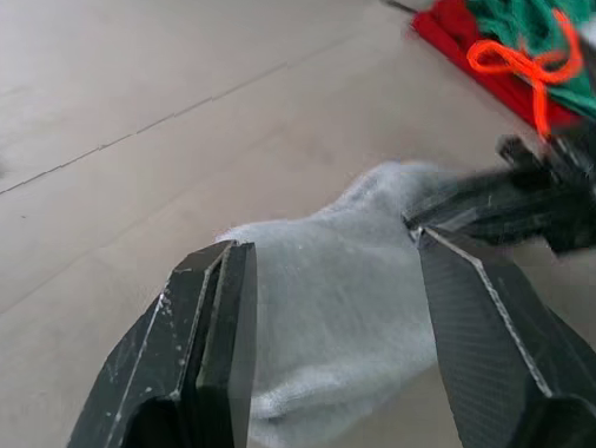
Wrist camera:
(1) distance the spot at (x=336, y=316) and the spot at (x=81, y=230)
[centimetres]
Solution: 9.4 cm
(2) please estimate depth for the spot at (x=81, y=230)
[centimetres]
Solution: 16.3 cm
(3) What's the depth of the spot at (x=283, y=90) in this frame? [centimetres]
Solution: 25.7 cm
(4) Which of these two is further from the camera: the spot at (x=336, y=316), the spot at (x=350, y=177)?
Solution: the spot at (x=350, y=177)
(5) Guess how far the spot at (x=308, y=199) is from the lens. [centimetres]
Solution: 20.7 cm
(6) what is distance between the spot at (x=283, y=90) and the spot at (x=515, y=185)
[centimetres]
Solution: 12.9 cm
(7) Estimate the true distance between the spot at (x=370, y=313) and the spot at (x=308, y=199). [centimetres]
Solution: 6.9 cm
